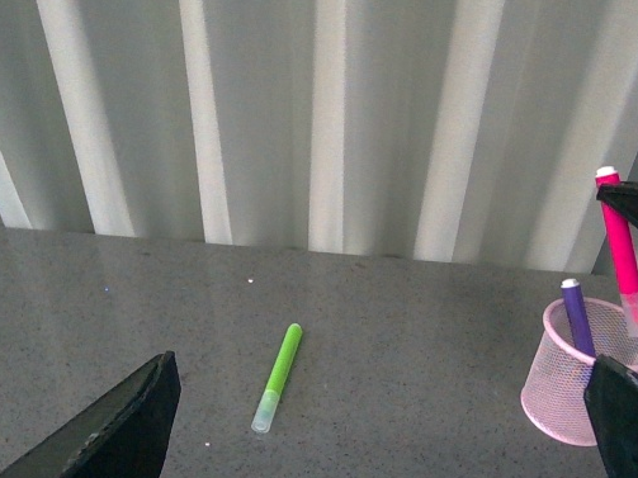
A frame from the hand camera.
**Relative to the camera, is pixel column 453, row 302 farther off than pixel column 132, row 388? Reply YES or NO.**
YES

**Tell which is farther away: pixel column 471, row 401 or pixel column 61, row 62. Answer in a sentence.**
Pixel column 61, row 62, it's more distant.

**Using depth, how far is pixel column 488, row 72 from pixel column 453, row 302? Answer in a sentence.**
I'd say 25.7 cm.

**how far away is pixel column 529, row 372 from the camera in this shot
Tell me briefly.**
Roughly 44.6 cm.

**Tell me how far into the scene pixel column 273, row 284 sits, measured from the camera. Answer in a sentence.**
That's 61.9 cm.

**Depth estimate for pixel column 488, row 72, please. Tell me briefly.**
54.3 cm or so.

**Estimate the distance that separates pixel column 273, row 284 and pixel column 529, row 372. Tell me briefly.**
Estimated: 30.8 cm.

